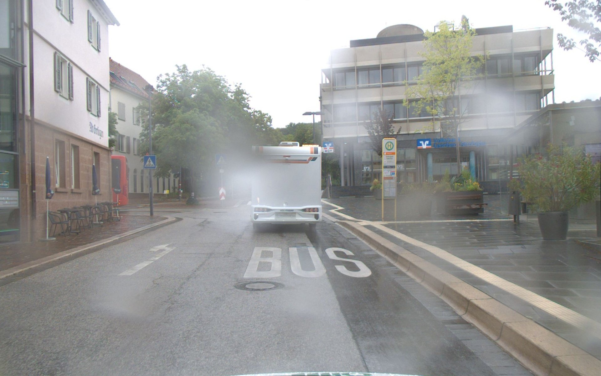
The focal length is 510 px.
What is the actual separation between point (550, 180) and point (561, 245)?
4.30ft

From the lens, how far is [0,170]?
13.8m

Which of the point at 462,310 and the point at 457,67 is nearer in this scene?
the point at 462,310

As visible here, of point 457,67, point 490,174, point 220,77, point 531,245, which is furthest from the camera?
point 220,77

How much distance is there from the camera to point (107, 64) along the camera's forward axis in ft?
72.3

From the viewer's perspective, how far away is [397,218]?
787 inches

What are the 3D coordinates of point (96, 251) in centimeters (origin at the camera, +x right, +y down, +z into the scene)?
(-474, 145, 1149)

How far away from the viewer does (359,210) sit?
26.0 meters

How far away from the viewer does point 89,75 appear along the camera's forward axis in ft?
63.6

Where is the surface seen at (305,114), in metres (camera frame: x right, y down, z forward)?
(0.04, -4.56, 34.24)

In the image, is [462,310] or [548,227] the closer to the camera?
[462,310]

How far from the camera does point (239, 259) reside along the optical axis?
34.3 feet

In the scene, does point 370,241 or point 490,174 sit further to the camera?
point 490,174

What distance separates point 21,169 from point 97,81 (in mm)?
7877

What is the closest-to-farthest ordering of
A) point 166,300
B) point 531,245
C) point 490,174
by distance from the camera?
point 166,300
point 531,245
point 490,174

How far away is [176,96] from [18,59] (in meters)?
33.2

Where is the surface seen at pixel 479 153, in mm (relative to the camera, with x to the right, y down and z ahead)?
(15769, -2688, 45729)

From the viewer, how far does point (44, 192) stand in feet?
48.1

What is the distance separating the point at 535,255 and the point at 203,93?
42.3 m

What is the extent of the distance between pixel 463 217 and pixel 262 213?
331 inches

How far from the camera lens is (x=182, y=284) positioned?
790cm

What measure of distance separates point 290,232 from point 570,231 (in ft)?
25.7

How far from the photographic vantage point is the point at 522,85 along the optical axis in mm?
48096
